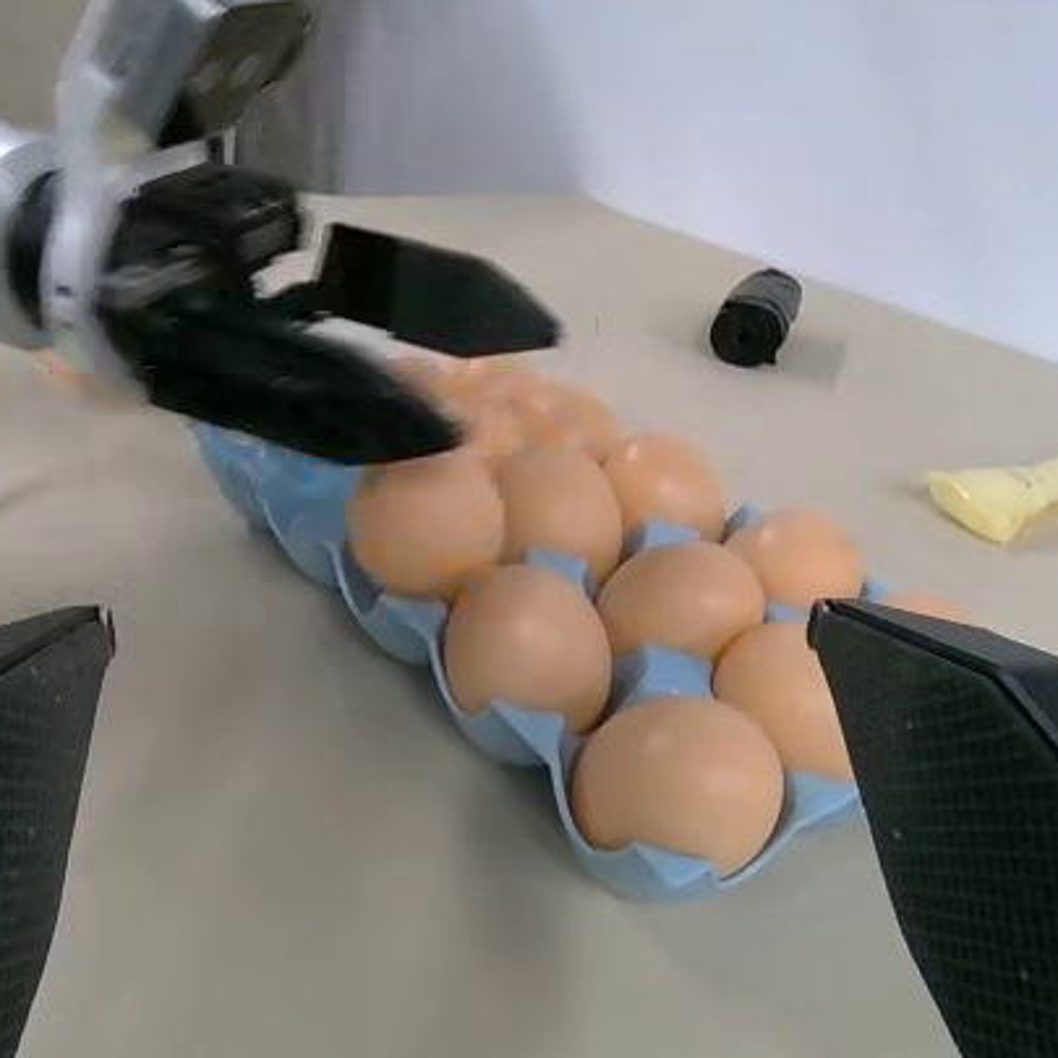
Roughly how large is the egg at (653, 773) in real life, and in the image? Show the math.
True span ≈ 4.5 cm
Opposite edges: (578, 758), (783, 800)
Span in the image = √((783 - 578)² + (800 - 758)²) = 209 px
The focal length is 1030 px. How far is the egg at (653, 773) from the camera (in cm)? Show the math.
Depth = focal length · true span / span in the image = 1030 · 4.5 / 209 = 22.2 cm
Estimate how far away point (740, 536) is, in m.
0.315
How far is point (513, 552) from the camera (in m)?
0.305
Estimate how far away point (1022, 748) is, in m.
0.070
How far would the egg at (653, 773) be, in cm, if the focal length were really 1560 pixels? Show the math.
Depth = focal length · true span / span in the image = 1560 · 4.5 / 209 = 33.6 cm
